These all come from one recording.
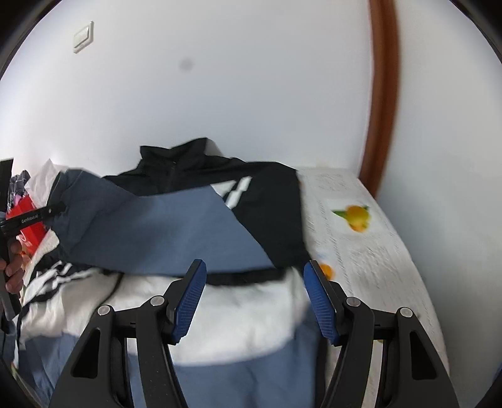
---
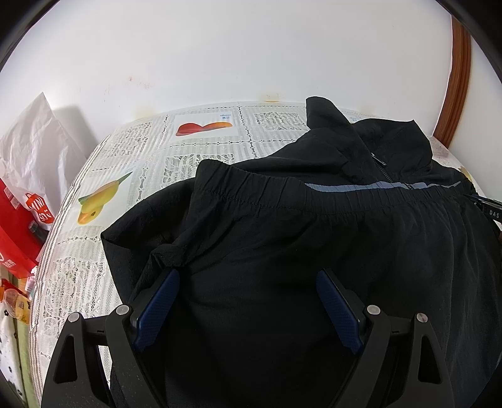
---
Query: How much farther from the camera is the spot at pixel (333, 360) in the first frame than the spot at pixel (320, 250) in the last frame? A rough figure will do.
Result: 3 cm.
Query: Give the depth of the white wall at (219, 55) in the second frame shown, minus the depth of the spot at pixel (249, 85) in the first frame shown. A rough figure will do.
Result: -15 cm.
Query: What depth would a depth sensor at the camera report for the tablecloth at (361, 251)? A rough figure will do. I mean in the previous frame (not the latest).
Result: 27 cm.
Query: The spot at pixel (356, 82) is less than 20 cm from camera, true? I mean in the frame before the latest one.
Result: No.
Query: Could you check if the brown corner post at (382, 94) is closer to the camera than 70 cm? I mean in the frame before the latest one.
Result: Yes.
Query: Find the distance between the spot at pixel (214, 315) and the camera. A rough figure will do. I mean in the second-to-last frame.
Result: 20 cm.
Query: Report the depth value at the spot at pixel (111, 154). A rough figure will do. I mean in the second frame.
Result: 23 cm.
